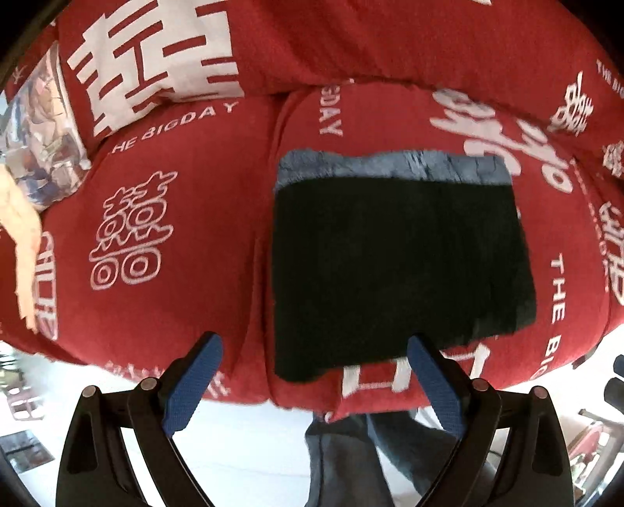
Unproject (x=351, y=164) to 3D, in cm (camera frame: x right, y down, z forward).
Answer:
(3.4, -9.0, 20.0)

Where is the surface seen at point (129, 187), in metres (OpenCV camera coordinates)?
(-0.314, -0.133, 0.305)

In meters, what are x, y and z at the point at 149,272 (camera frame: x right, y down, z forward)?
(-0.226, 0.009, 0.278)

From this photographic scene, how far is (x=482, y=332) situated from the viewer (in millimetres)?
176

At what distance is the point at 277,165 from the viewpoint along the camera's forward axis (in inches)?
12.63

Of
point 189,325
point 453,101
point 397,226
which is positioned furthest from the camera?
point 453,101

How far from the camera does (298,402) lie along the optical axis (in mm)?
292

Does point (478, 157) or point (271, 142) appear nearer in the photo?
point (478, 157)

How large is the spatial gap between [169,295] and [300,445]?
0.753m

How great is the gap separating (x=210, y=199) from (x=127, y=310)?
0.678ft

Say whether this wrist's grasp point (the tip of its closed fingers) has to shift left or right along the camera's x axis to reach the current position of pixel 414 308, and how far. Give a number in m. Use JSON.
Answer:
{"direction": "right", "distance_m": 0.082}

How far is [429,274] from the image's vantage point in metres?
0.185

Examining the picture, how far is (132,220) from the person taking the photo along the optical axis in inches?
11.47

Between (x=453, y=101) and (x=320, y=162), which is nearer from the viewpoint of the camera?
(x=320, y=162)

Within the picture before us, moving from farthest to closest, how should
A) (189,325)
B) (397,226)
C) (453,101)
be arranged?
1. (453,101)
2. (189,325)
3. (397,226)

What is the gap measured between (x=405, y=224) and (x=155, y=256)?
0.310 m

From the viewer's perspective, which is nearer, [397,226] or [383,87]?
[397,226]

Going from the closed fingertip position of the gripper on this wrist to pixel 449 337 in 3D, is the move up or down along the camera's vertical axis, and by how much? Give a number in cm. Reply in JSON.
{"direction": "down", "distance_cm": 2.7}

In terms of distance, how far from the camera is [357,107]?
322 mm

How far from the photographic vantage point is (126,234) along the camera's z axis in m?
0.288

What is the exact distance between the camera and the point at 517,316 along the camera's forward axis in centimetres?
17.2

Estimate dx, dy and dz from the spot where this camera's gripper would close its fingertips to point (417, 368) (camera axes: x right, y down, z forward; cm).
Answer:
(4.9, 1.4, -3.1)

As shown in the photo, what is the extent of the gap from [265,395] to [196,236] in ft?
0.760

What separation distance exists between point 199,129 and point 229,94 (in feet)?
0.291

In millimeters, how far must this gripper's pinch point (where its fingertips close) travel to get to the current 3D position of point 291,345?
75

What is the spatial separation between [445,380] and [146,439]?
102mm

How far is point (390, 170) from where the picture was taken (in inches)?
7.90
